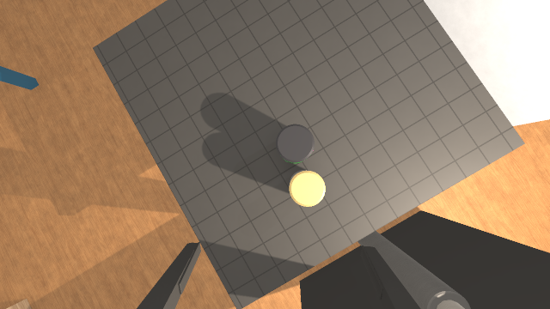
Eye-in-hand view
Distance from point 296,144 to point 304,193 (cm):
9.2
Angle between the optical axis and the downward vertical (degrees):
5
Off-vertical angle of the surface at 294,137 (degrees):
90
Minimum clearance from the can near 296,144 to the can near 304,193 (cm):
1.7
